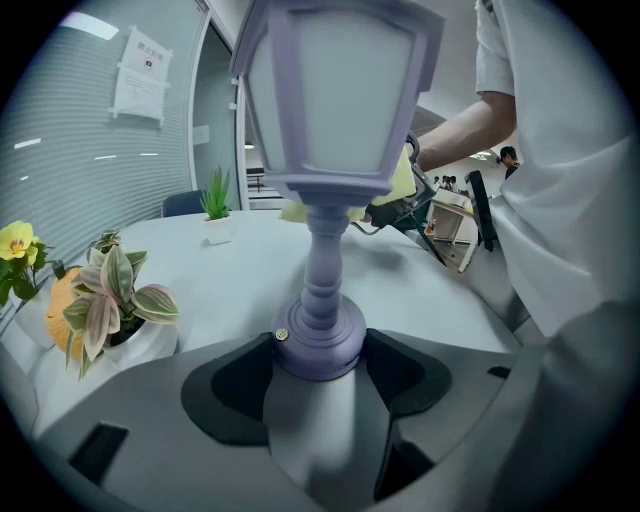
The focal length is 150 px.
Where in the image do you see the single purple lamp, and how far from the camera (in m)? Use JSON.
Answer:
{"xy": [335, 130], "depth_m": 0.031}

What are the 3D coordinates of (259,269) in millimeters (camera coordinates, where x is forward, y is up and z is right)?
(187, -16, -78)

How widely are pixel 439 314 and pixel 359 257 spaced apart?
134mm

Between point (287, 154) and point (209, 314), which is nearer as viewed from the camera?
point (287, 154)

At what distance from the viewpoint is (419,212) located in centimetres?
198.9

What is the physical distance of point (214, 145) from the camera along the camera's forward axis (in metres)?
1.290

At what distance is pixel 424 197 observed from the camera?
0.486 feet

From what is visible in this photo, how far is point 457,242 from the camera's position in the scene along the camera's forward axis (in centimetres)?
243.1

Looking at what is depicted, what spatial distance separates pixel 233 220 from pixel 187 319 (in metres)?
0.325

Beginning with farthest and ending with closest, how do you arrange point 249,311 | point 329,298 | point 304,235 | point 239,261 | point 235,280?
point 304,235 > point 239,261 > point 235,280 > point 249,311 > point 329,298

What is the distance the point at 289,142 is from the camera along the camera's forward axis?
3.2cm

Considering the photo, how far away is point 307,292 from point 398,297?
12.6 centimetres

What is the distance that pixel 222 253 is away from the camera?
0.217m

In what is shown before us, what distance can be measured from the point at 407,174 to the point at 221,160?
2.107m

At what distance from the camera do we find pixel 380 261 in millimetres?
223

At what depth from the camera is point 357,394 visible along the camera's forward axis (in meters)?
0.074

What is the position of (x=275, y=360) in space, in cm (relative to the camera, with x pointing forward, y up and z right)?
(10.6, -8.4, -3.6)

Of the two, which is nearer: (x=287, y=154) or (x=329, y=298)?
(x=287, y=154)
